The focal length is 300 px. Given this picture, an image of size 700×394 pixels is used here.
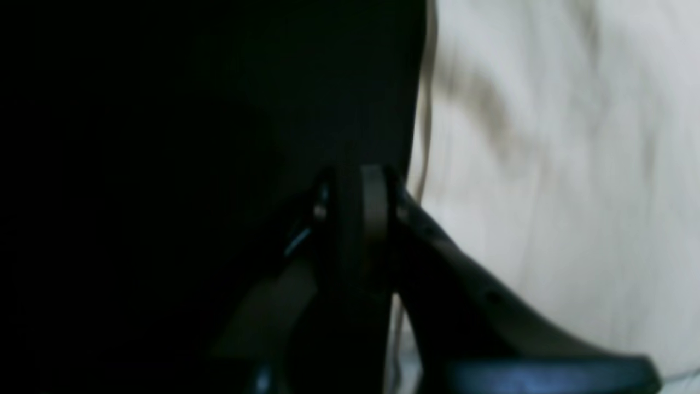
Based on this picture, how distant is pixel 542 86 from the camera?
15.2cm

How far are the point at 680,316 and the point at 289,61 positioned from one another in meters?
0.253

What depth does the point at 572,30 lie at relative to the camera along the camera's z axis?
15.0cm

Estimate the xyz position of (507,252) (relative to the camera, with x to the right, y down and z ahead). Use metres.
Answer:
(0.081, 0.028, 0.160)

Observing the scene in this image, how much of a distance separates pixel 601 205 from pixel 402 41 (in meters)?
0.136

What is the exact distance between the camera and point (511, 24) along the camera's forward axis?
0.150 meters

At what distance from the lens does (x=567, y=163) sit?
155 millimetres

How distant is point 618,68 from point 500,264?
0.385 feet

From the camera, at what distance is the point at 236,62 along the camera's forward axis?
0.523 feet

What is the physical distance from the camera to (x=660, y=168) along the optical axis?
15.3 centimetres

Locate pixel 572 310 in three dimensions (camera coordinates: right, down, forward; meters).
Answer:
(0.118, 0.060, 0.161)

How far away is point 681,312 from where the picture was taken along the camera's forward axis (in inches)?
6.20

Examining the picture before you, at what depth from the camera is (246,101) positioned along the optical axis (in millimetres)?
161

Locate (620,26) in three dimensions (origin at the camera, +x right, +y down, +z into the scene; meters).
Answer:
(0.135, -0.089, 0.149)

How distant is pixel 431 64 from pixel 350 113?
48mm

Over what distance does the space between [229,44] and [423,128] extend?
113 millimetres

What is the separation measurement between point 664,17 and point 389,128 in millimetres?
151

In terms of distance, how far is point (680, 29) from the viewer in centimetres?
14.8
